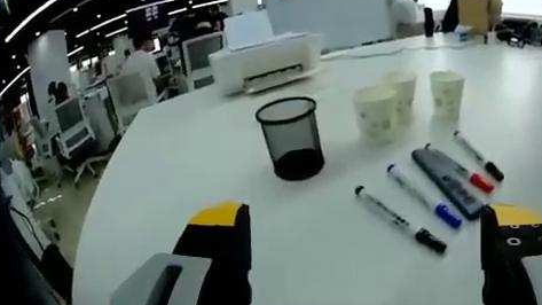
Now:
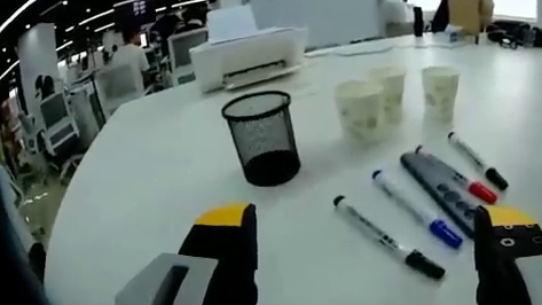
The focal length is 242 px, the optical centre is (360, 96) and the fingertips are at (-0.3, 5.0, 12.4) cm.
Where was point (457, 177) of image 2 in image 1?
[460, 169]
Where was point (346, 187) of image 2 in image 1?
[365, 178]
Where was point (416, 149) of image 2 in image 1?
[425, 146]
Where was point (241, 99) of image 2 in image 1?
[271, 104]
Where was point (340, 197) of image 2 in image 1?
[361, 187]
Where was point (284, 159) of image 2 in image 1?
[310, 156]
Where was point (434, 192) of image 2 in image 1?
[440, 181]
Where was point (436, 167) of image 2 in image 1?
[442, 162]
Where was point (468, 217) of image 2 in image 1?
[466, 202]
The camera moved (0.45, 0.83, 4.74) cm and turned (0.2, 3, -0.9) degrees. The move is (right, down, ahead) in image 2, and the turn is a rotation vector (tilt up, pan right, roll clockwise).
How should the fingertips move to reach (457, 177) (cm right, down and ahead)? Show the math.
Same point in image 1: (460, 169)
Lens distortion: too large to triangulate
Estimated depth ≈ 25.2 cm
Right of the camera ≈ 11.2 cm
Down from the camera ≈ 9.3 cm
Offset = (right, down, depth) − fingertips = (11.2, 9.3, 25.2) − (-0.3, 5.0, 12.4) = (11.5, 4.3, 12.8) cm
Between the fingers? no
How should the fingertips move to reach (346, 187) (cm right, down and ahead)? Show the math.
Same point in image 1: (365, 178)
Lens distortion: small
With the camera's turn undone = (365, 178) rotated by (-0.2, -3, 0.9) degrees = (351, 179)
Disparity in y = 179 − 187 = -8 px, too small to triangulate
Estimated depth ≈ 26.9 cm
Right of the camera ≈ -1.6 cm
Down from the camera ≈ 10.7 cm
Offset = (right, down, depth) − fingertips = (-1.6, 10.7, 26.9) − (-0.3, 5.0, 12.4) = (-1.3, 5.7, 14.5) cm
Between the fingers? no
